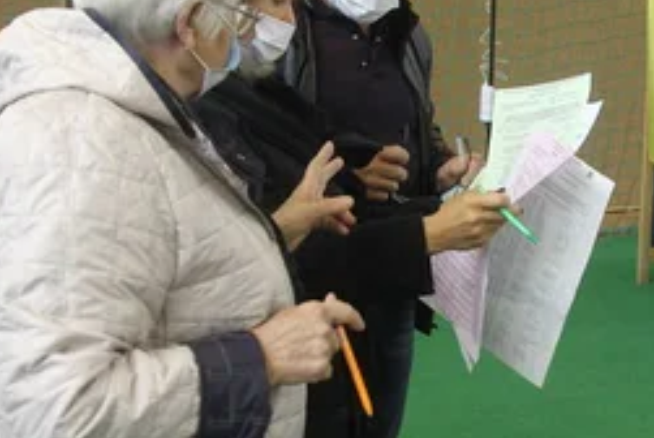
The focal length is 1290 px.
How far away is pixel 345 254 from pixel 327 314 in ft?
1.90

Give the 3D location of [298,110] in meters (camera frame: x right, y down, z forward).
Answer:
(-0.04, -0.15, 1.79)

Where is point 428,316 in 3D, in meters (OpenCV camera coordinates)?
(0.17, 0.17, 2.18)

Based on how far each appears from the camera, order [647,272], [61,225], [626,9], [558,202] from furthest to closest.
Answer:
[626,9] > [647,272] > [558,202] > [61,225]

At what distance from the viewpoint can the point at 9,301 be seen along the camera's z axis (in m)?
1.08

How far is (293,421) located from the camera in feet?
4.21

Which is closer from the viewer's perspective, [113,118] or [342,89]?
[113,118]

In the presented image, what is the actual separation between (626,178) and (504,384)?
114 inches

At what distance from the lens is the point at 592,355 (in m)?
4.40

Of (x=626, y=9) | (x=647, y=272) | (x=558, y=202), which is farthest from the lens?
(x=626, y=9)

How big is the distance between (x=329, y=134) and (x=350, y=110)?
0.06 metres

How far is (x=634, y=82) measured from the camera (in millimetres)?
6718

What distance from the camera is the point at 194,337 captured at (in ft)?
3.89

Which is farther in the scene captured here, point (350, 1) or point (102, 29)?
point (350, 1)

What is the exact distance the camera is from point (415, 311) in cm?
210

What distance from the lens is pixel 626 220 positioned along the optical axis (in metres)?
6.49

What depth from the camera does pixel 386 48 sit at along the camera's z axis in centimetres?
199

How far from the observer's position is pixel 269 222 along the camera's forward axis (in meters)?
1.26

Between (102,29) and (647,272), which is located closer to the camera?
(102,29)

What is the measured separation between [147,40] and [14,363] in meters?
0.31

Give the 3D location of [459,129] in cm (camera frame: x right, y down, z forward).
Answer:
(66, -45, 634)

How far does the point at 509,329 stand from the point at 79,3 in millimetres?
842

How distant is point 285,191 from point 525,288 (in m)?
0.36
